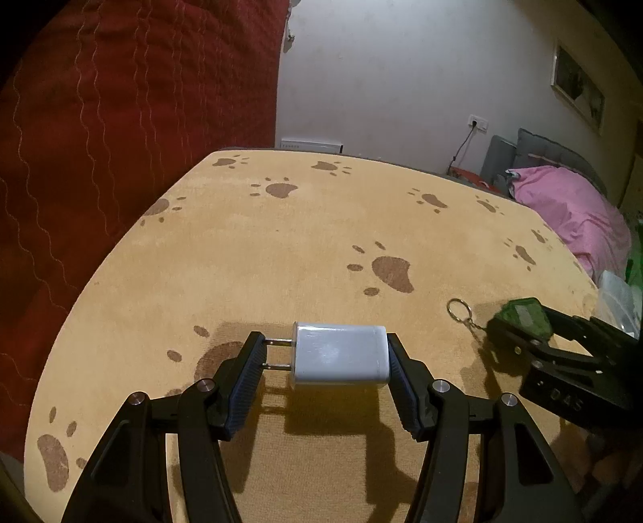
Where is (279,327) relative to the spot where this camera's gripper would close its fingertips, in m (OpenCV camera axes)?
(-0.028, 0.000, 0.026)

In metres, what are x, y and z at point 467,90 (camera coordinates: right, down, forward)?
(0.991, -1.246, 1.123)

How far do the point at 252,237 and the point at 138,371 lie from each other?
0.15 metres

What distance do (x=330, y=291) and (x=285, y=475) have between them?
0.423ft

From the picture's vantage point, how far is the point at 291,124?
139.4 cm

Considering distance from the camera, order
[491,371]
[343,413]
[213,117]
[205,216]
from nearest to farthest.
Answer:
1. [343,413]
2. [491,371]
3. [205,216]
4. [213,117]

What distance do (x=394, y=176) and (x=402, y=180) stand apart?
1.9 cm

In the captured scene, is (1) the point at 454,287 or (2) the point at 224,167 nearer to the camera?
(1) the point at 454,287

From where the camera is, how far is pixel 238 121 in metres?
0.60

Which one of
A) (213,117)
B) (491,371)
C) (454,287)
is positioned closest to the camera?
(491,371)

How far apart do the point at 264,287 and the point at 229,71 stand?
0.60 metres

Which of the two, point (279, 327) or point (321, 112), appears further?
point (321, 112)

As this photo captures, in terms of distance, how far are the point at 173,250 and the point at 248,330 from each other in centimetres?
11.3

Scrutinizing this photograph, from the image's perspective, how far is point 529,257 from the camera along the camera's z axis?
27.5 centimetres

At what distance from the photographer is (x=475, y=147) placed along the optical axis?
54.94 inches

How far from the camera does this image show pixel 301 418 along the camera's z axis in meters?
0.12

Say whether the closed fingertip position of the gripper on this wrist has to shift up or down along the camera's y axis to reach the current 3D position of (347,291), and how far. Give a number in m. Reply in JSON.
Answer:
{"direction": "up", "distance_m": 0.021}

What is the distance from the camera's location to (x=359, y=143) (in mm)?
1468

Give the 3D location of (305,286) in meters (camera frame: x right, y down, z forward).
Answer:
(-0.013, 0.010, 0.185)

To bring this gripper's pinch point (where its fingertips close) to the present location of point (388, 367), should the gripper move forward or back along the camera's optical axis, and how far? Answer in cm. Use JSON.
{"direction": "back", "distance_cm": 3.1}

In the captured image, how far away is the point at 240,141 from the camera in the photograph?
2.138 ft

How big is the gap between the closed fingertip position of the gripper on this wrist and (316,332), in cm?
2.4

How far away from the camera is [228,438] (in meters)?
0.06

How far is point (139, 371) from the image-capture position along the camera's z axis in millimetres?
115

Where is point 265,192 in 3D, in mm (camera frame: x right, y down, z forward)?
(-70, -99, 288)

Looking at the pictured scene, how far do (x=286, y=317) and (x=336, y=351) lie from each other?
0.07 m

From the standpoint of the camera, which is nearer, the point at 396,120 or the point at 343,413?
the point at 343,413
